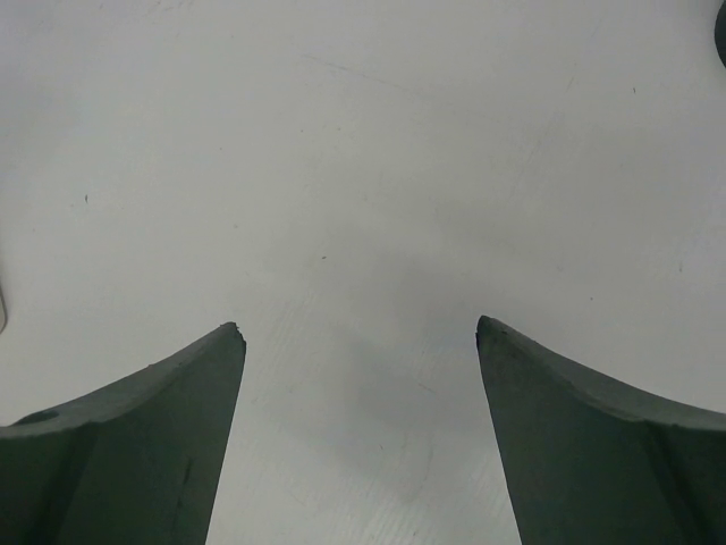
> Pixel (128, 78) or pixel (534, 108): which one is nearer the camera?
Options: pixel (534, 108) | pixel (128, 78)
pixel (534, 108)
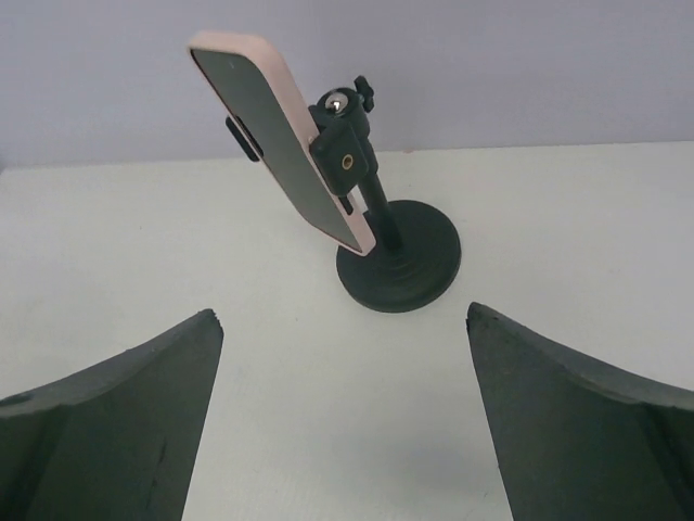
> Pixel (642, 104) or pixel (85, 37): which one is nearer the camera?
Options: pixel (642, 104) | pixel (85, 37)
pixel (642, 104)
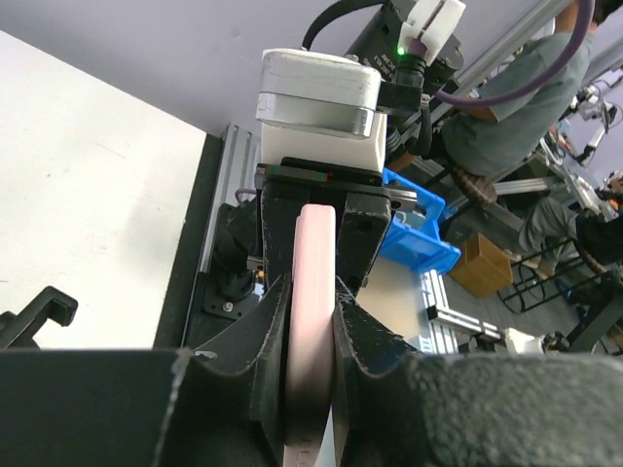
> Pixel (11, 274) or pixel (577, 228): which one is nearer the camera?
Options: pixel (11, 274) | pixel (577, 228)
pixel (11, 274)
